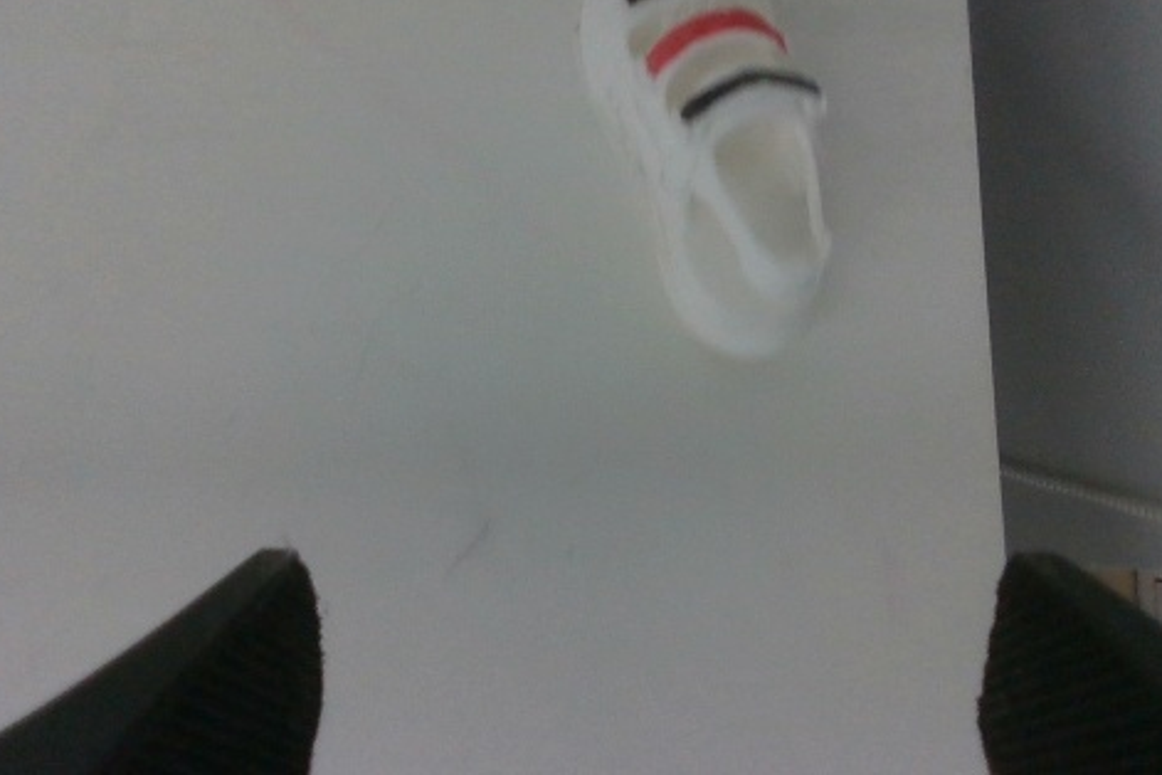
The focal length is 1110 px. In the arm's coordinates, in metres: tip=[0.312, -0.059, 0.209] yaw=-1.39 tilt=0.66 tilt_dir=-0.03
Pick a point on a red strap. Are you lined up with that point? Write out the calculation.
Red strap: pixel (721, 20)
Spot straight below the gripper: (507, 656)
Offset right in the image ≈ 0.049 m
Offset up in the image ≈ 0.163 m
Image right, in the arm's axes = (cos(yaw), sin(yaw)) = (cos(-1.39), sin(-1.39)) = (0.180, -0.984)
Image up, in the arm's axes = (-sin(yaw), cos(yaw)) = (0.984, 0.180)
Move = offset right × image right + offset up × image up = 0.049 × (0.180, -0.984) + 0.163 × (0.984, 0.180) = (0.169, -0.019) m
Goal = tip + move = (0.312, -0.059) + (0.169, -0.019) = (0.481, -0.078) m
Distance to move = √(0.169² + (-0.019)²) = 0.170 m
Lined up (within 0.02 m)? 0.170 ≥ 0.02, so no
